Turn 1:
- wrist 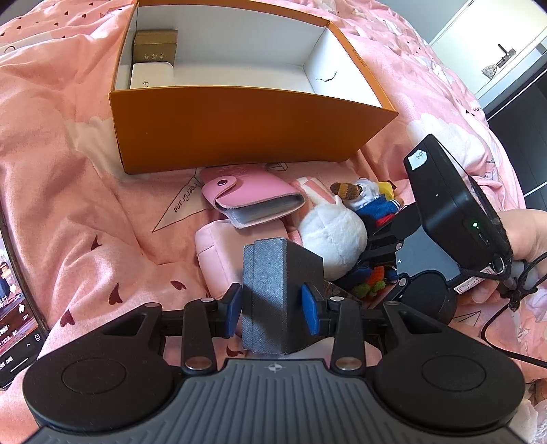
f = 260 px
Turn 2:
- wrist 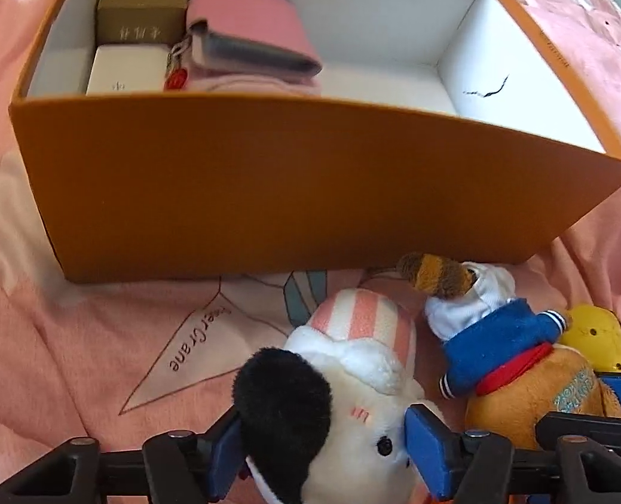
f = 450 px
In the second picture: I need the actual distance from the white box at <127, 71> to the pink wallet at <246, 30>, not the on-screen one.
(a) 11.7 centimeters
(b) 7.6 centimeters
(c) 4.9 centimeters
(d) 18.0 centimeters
b
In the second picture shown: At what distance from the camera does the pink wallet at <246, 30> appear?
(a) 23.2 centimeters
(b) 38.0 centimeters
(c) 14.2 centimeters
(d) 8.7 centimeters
a
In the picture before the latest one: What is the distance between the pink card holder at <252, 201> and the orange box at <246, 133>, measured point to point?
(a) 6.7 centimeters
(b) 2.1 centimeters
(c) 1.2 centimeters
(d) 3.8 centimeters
a
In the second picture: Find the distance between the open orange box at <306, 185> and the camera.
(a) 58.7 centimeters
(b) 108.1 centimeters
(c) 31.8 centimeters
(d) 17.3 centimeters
d
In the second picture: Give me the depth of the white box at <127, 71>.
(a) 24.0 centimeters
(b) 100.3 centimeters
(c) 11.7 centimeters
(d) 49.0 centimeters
a
